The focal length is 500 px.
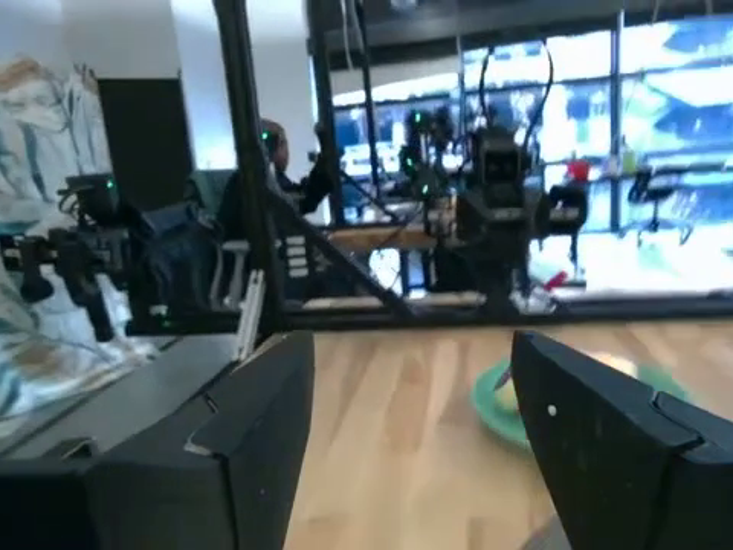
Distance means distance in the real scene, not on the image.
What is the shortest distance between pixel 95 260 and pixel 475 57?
3.959 m

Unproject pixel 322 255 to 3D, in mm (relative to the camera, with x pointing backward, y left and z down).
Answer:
(-834, 72, -32)

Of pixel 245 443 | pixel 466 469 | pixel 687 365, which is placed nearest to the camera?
pixel 245 443

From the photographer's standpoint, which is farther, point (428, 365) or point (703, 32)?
point (703, 32)

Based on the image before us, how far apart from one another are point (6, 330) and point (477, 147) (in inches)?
120.77

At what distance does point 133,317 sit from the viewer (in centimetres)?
89.9

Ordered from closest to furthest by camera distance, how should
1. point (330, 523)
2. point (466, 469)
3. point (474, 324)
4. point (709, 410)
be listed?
point (330, 523) → point (466, 469) → point (709, 410) → point (474, 324)

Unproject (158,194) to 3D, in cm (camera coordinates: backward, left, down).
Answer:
(-357.6, 148.9, -57.3)

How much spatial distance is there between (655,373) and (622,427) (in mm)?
515

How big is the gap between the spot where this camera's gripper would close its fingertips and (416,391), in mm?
484

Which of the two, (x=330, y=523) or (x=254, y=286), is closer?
(x=330, y=523)

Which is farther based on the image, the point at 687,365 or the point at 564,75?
the point at 564,75

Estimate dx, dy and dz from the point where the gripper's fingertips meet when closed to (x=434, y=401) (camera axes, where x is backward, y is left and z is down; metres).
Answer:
(-0.443, -0.063, 0.121)

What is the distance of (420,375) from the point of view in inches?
24.26

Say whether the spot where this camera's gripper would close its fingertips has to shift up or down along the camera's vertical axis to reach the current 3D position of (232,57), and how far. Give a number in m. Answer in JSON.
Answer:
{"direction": "up", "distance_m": 0.345}

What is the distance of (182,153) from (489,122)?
131.98 inches

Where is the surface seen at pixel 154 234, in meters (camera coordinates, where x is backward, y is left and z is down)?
(-0.846, 0.357, -0.068)

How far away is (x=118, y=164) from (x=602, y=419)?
393.2 centimetres

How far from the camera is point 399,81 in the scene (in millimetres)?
4025

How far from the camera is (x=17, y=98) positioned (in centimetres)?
284.7

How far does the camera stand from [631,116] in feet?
13.871

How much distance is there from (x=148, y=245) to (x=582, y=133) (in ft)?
14.249

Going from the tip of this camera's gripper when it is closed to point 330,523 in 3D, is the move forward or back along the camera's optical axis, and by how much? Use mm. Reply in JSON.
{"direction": "forward", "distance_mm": 272}

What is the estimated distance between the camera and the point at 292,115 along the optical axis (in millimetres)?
3625

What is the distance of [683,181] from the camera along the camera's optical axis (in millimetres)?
4220

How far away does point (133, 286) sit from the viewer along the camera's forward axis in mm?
875

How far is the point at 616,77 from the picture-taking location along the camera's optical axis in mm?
4175
